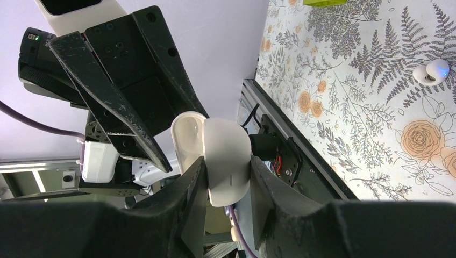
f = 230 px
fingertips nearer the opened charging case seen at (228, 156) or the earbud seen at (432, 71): opened charging case
